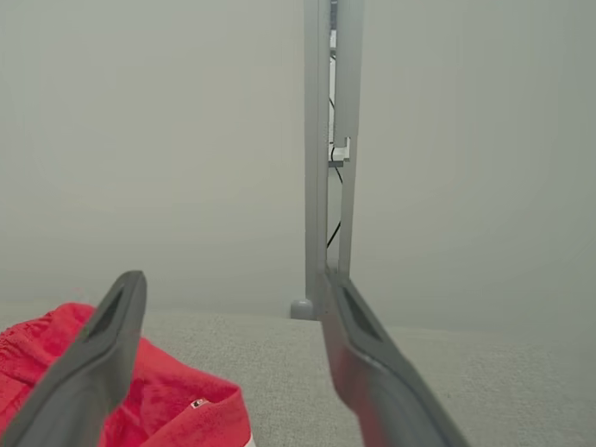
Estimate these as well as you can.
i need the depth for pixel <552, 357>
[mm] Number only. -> 371
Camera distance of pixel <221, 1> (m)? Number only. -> 0.572
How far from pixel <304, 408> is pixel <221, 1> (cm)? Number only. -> 52.1
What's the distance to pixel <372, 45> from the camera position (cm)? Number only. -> 58.7
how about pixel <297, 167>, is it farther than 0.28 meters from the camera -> yep
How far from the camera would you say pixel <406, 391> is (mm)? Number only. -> 73
